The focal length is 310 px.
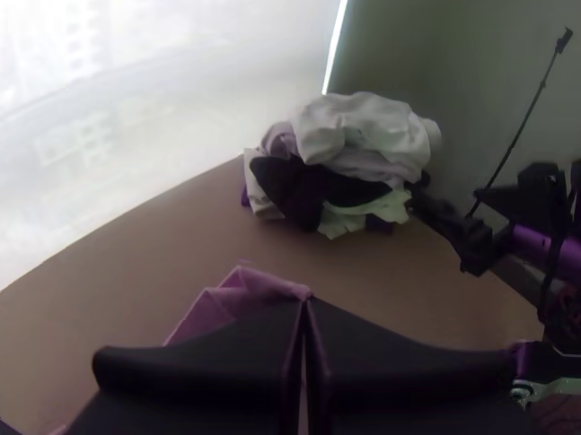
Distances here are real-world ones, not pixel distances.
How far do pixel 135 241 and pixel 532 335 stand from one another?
752mm

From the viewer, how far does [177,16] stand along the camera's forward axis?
49.9cm

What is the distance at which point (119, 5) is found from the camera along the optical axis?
1.303 ft

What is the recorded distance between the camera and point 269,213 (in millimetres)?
542

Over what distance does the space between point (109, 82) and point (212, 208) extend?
0.330 metres

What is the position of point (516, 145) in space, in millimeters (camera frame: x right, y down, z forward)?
(961, -314, 1040)

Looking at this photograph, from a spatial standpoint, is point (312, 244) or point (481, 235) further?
point (312, 244)

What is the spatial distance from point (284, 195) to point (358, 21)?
0.672 metres

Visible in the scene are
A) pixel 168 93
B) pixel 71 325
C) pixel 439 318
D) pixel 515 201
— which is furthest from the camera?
pixel 168 93

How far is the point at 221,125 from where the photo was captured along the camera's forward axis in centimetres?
76.6

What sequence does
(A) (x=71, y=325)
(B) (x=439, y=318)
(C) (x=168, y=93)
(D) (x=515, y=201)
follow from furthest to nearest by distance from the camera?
(C) (x=168, y=93)
(B) (x=439, y=318)
(A) (x=71, y=325)
(D) (x=515, y=201)

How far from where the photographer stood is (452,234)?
0.302 m

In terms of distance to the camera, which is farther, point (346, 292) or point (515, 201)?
point (346, 292)

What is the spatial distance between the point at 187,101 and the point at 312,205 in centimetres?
40.4

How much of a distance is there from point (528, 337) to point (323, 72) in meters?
0.940

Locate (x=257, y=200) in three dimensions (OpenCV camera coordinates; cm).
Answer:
(-5.8, -3.0, 53.6)

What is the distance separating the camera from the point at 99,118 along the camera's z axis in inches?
20.03

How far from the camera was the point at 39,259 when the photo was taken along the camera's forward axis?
0.516 metres

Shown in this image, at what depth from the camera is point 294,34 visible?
0.749 m

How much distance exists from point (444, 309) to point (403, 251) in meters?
0.135

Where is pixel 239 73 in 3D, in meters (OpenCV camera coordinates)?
(-0.130, -0.362, 0.709)

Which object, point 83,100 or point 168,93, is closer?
point 83,100

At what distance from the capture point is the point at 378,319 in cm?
44.0
